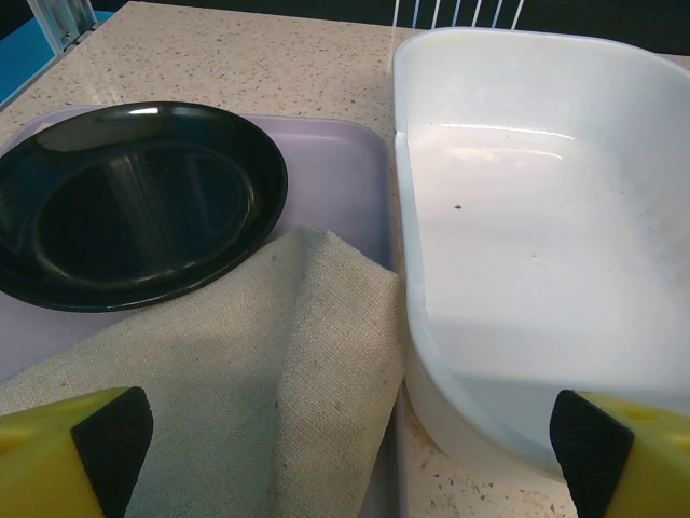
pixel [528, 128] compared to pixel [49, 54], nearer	Pixel [528, 128].
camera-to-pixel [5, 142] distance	25.5 cm.
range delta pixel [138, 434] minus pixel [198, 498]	-3.3 cm.
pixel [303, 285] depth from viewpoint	14.0 cm.
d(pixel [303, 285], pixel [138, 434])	6.6 cm.
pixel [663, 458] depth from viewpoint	6.2 cm.
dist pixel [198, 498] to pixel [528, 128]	28.0 cm.
